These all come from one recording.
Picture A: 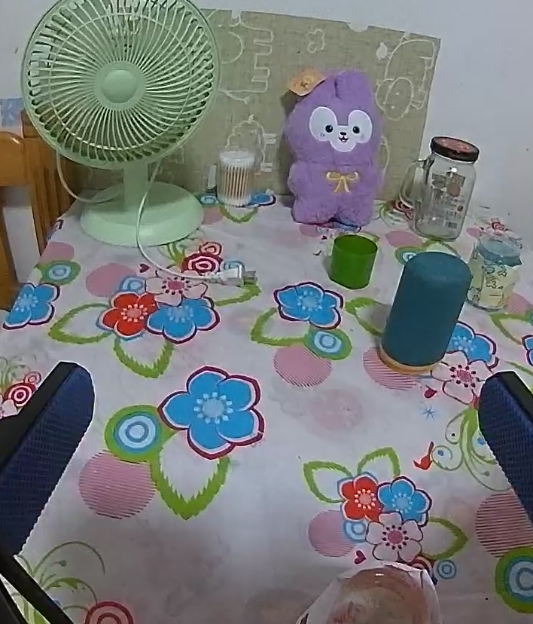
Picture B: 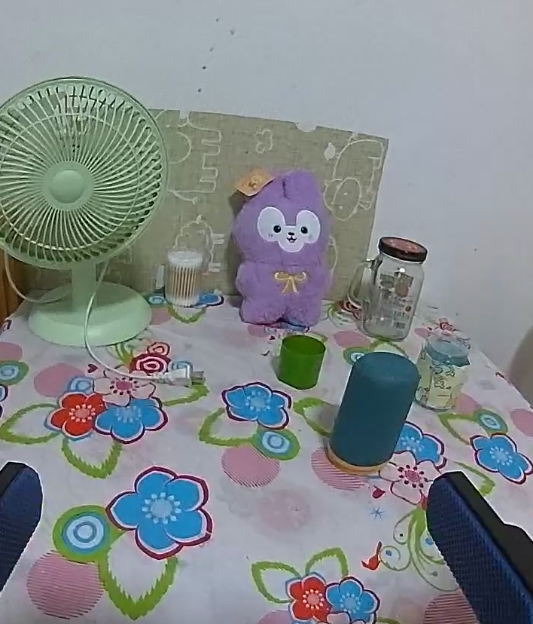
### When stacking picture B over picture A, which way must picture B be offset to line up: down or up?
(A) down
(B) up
(B) up

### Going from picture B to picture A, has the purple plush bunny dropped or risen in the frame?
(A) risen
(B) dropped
(A) risen

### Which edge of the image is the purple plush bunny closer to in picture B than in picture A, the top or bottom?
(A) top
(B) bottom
(B) bottom

